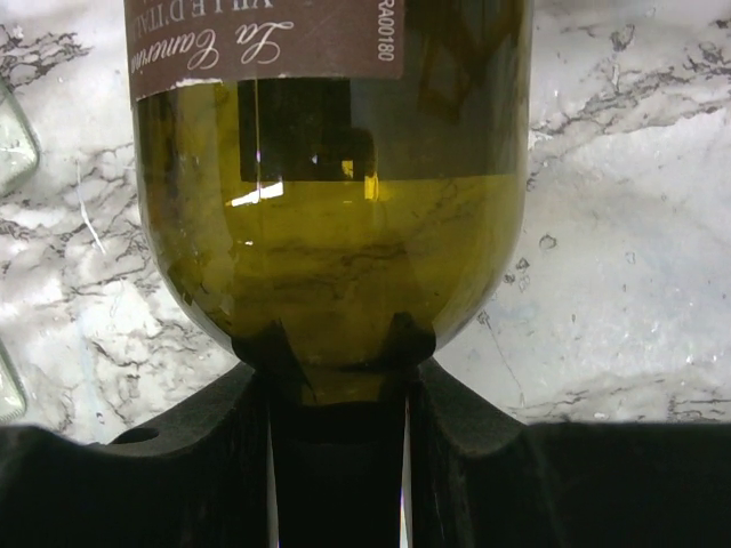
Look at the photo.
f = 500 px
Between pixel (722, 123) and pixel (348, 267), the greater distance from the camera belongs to pixel (722, 123).
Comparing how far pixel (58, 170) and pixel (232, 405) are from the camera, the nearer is pixel (232, 405).
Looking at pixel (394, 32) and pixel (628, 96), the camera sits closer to pixel (394, 32).
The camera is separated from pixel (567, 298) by 0.183 m.
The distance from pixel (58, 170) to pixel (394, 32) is 0.216 m.
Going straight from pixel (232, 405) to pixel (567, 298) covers 0.137 m.
